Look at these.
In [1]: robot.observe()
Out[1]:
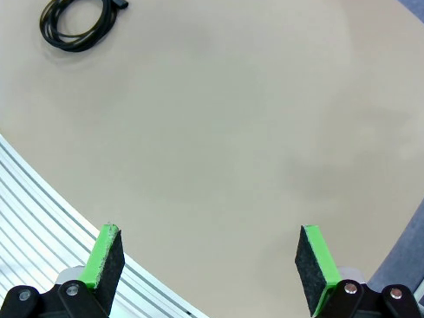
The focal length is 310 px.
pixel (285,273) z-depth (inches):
16
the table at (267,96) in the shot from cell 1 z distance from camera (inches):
17
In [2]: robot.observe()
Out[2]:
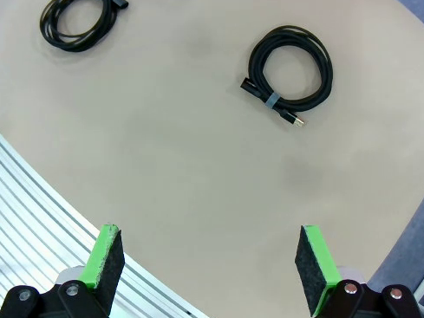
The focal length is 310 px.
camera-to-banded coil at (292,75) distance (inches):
17
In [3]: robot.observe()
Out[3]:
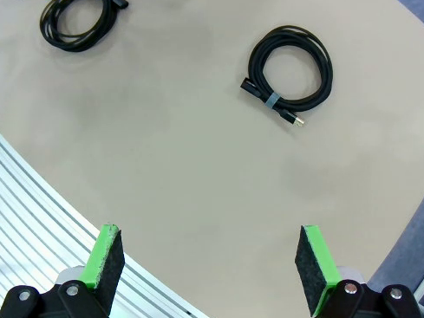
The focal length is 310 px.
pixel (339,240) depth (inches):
16
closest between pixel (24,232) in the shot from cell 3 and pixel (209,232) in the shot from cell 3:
pixel (209,232) in the shot from cell 3
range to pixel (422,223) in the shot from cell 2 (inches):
50
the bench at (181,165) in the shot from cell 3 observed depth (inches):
17
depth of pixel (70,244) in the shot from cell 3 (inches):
23
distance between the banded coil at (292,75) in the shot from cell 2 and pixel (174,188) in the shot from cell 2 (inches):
9
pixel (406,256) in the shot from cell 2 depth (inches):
49
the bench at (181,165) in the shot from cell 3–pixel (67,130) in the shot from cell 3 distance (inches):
7
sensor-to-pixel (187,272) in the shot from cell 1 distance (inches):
17
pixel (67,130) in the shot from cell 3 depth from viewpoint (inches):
17
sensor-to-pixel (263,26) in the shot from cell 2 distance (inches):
17
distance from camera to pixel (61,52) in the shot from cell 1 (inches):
17
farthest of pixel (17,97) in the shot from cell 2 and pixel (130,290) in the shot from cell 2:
pixel (130,290) in the shot from cell 2
